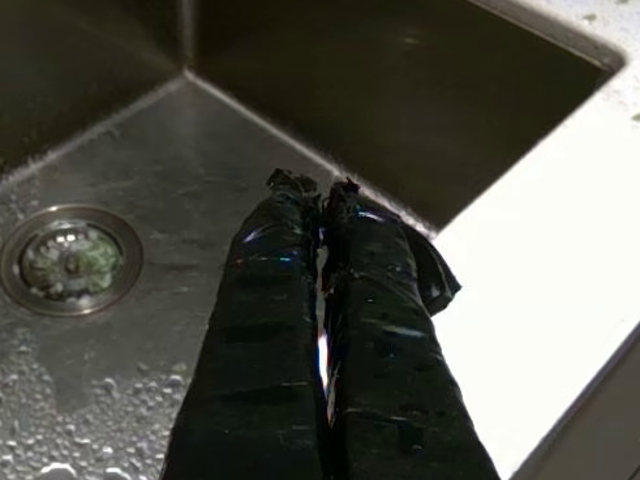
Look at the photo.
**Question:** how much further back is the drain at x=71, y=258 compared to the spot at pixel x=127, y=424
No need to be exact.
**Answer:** 0.09 m

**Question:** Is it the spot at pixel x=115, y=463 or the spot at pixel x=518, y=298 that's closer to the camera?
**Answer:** the spot at pixel x=518, y=298

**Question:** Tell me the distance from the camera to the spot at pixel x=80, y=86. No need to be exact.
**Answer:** 0.73 m

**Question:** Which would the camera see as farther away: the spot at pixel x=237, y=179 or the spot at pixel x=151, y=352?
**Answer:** the spot at pixel x=237, y=179

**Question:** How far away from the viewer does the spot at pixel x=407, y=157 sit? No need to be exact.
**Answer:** 0.70 m

